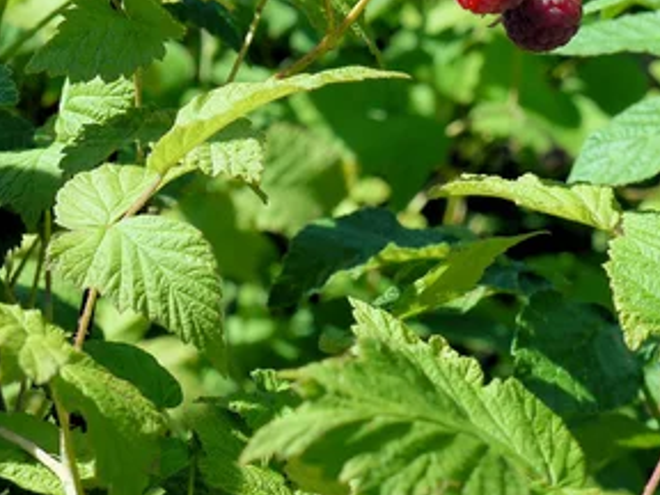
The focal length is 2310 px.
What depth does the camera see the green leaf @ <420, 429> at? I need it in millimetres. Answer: 397mm.
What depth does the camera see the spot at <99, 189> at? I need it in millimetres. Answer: 469mm.
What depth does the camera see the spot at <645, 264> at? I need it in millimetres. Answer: 457mm.
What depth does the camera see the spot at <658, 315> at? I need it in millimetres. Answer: 441mm.
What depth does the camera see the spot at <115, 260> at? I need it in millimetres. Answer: 452mm.
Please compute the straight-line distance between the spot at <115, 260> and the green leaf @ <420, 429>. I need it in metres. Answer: 0.09m.
